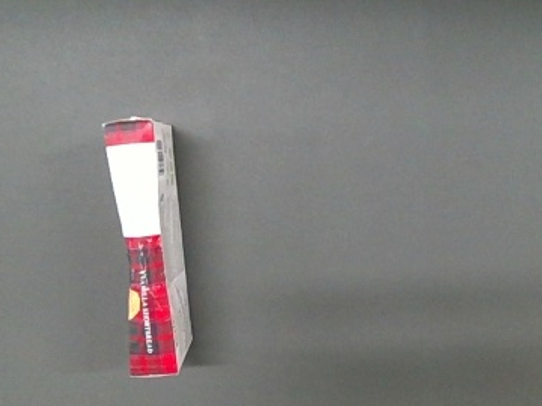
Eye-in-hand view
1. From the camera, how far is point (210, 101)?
518 millimeters.
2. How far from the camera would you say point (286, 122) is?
521 millimeters.
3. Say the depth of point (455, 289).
539 millimeters.
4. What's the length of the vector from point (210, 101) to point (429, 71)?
192 millimeters.
